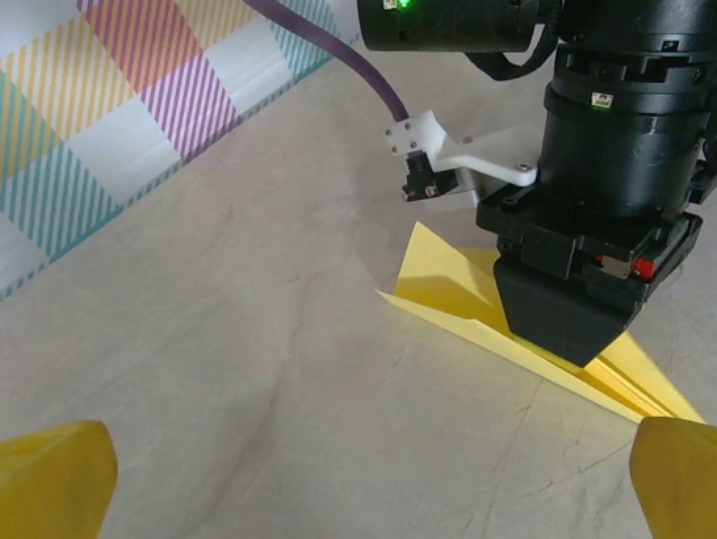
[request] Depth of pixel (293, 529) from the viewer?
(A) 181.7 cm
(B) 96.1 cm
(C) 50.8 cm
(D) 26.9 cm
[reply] D
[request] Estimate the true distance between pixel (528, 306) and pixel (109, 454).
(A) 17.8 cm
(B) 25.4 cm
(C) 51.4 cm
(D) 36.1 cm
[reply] A
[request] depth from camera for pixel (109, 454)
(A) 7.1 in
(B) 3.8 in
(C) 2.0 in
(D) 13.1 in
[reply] B
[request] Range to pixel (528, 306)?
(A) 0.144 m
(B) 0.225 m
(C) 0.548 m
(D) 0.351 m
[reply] B
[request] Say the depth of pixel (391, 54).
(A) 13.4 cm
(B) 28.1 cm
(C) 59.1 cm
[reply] C
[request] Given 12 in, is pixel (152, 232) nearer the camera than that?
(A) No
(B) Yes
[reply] A
